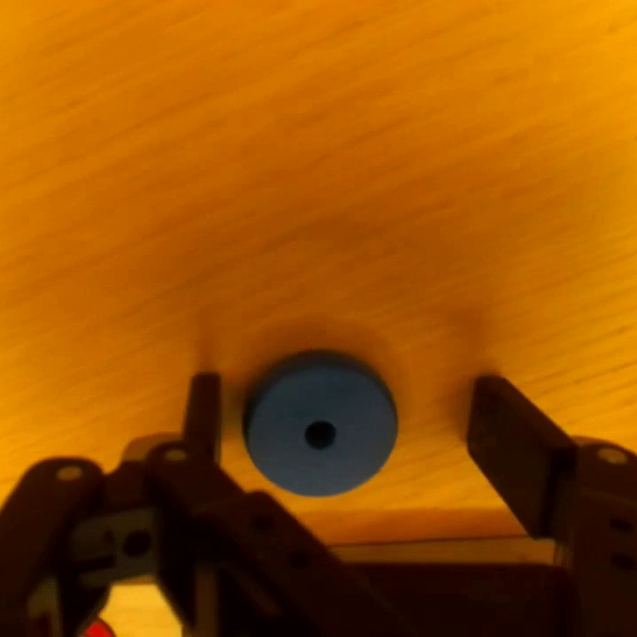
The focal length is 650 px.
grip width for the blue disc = 38 millimetres
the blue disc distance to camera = 161 millimetres
